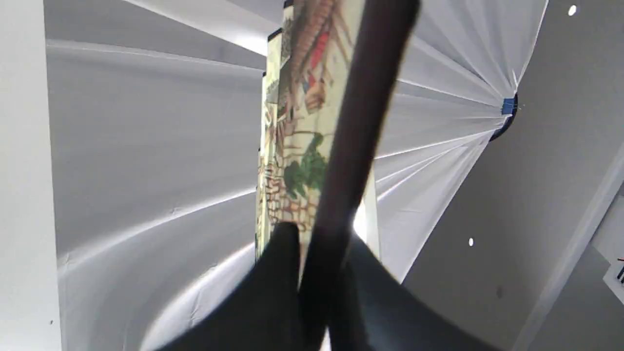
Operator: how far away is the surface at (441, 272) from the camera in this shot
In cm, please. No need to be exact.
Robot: 381 cm.
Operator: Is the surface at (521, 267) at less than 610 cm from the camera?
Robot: Yes.
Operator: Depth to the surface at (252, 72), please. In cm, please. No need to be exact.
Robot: 129 cm.
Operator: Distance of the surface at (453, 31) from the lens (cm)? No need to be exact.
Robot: 131 cm.
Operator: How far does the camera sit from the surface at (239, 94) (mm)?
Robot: 1316 mm.
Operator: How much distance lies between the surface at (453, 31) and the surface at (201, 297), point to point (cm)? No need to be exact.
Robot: 132 cm.
